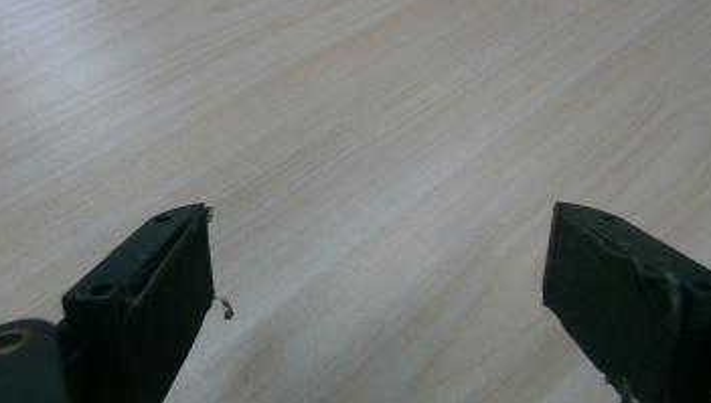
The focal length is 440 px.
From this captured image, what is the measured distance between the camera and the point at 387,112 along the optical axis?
170mm

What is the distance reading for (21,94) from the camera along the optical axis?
0.17 m

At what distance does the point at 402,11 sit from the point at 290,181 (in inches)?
4.17

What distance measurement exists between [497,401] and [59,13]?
23.4 centimetres

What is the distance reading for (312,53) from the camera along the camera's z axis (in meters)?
0.19

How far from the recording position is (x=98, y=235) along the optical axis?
5.45 inches

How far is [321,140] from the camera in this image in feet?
0.53

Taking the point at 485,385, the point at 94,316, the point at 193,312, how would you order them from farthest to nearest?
the point at 485,385 > the point at 193,312 > the point at 94,316

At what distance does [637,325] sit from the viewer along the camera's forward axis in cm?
7.1

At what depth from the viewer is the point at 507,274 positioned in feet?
0.45

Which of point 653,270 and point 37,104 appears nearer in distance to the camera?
point 653,270

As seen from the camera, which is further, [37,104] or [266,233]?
[37,104]

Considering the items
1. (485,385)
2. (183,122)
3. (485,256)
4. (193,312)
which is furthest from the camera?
(183,122)

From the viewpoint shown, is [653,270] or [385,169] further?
[385,169]

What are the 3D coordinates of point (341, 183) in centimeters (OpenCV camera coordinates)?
(-0.5, -0.6, 15.2)

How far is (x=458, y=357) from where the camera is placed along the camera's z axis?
0.407 ft

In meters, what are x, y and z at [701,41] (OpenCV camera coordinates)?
(0.156, -0.072, 0.200)

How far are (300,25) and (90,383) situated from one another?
17.0cm

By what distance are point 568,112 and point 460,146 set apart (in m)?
0.05

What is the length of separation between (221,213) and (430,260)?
0.07 metres

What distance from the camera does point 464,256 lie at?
140 mm

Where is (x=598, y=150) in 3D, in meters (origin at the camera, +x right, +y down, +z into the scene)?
(0.090, -0.019, 0.164)

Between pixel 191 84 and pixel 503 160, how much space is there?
0.12 m
